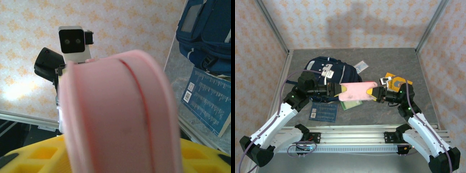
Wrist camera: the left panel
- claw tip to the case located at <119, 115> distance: 46 mm
